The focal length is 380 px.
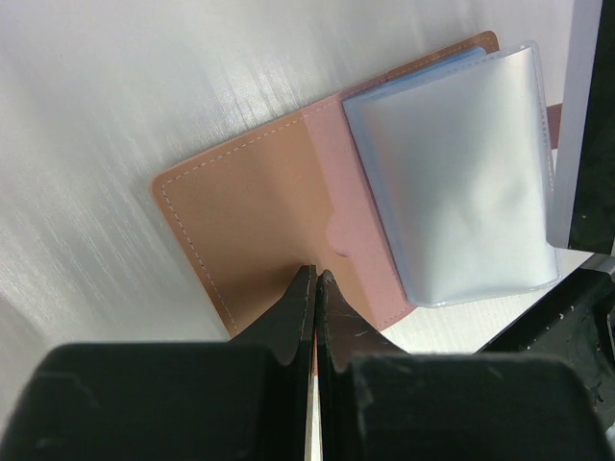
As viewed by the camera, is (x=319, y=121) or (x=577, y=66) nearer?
(x=577, y=66)

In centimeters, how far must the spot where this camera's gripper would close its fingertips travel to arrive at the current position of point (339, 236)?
2.0

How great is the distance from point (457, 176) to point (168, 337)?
12.2 centimetres

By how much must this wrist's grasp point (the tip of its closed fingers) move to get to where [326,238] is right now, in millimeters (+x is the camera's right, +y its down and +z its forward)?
(5, -16, 2)

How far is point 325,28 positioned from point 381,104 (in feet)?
0.116

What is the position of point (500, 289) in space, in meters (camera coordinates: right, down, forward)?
(0.078, 0.024, 0.155)

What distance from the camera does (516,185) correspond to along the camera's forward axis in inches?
5.35

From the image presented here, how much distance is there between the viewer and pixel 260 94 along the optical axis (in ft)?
0.439

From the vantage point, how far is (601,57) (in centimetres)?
10.3

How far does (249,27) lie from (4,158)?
0.282 ft

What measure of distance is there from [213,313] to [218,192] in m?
0.046

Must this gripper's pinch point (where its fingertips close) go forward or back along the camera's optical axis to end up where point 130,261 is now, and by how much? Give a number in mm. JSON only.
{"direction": "back", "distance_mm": 24}

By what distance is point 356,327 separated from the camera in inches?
3.46

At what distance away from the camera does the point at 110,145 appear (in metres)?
0.117

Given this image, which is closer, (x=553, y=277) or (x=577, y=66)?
(x=577, y=66)

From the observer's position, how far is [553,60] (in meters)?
0.192

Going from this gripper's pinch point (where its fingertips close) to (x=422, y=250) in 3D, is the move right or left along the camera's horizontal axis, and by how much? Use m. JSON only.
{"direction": "right", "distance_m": 0.045}

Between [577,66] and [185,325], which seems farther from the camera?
[185,325]

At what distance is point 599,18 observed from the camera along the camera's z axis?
10.0cm

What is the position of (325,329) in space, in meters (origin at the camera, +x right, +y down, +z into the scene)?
(0.003, 0.023, 0.087)

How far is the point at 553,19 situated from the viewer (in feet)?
0.612

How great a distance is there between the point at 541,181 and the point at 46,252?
16.8cm

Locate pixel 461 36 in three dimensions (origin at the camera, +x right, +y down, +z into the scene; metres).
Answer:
(0.066, -0.086, 0.166)

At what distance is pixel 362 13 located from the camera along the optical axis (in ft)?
0.473

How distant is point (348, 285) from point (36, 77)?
0.420 ft
